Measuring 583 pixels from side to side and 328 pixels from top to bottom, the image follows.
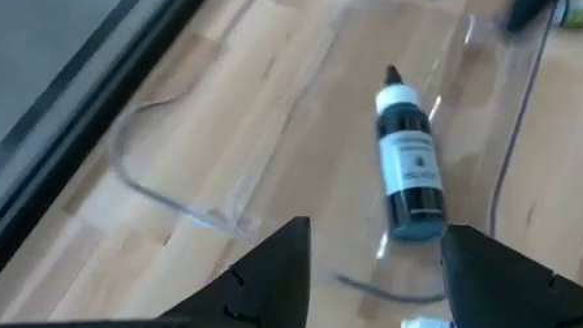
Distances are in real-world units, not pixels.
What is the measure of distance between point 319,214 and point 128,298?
5.17 inches

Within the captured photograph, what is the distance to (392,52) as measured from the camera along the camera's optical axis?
1.050ft

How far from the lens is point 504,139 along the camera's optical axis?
0.883ft

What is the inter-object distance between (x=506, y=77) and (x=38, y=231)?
0.350 metres

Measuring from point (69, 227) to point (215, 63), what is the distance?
6.35 inches

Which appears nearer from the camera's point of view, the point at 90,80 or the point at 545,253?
the point at 545,253

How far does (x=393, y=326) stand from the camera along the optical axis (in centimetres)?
23.5

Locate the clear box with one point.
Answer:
(314, 121)

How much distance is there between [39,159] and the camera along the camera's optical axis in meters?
0.322

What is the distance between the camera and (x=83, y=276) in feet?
0.957

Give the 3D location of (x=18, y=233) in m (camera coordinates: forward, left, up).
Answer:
(0.310, 0.185, -0.048)

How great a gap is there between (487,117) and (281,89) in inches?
6.00

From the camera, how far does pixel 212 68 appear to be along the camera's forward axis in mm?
350

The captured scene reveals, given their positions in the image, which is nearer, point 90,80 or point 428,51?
point 428,51

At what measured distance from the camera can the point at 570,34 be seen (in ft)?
0.962

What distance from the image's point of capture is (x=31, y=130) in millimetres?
343

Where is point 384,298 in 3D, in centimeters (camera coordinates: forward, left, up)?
(24.3, -5.5, -7.9)
